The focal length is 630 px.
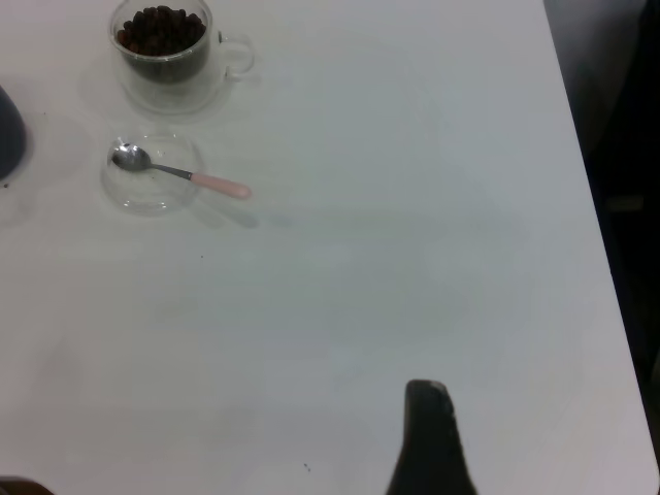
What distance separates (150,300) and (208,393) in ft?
0.291

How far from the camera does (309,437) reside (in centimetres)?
44.6

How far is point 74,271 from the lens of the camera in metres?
0.496

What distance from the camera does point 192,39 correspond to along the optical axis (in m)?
0.549

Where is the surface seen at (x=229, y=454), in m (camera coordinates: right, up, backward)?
(-0.066, -0.140, -0.438)

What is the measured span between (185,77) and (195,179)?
0.110 m

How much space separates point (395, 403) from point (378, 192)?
0.603 ft

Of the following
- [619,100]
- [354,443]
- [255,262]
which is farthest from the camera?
[619,100]

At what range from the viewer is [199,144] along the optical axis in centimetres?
55.9

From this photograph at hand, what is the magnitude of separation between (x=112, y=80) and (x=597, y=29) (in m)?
0.664

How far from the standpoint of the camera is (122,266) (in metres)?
0.500

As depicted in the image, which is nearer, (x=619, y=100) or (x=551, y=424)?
(x=551, y=424)

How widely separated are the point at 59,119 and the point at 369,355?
1.130 feet

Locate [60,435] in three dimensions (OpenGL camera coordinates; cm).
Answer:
(-18.3, -12.7, -43.9)

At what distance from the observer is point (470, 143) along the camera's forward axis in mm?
572

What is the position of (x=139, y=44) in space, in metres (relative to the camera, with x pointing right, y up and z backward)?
(-0.157, 0.178, -0.539)

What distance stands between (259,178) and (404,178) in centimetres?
12.7

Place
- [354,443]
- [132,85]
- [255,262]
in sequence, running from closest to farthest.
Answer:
[354,443], [255,262], [132,85]

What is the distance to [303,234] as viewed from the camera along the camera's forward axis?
0.521 metres

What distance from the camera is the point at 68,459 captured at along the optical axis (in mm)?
432

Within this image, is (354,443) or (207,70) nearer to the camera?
(354,443)

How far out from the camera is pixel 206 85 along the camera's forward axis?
58.9 cm
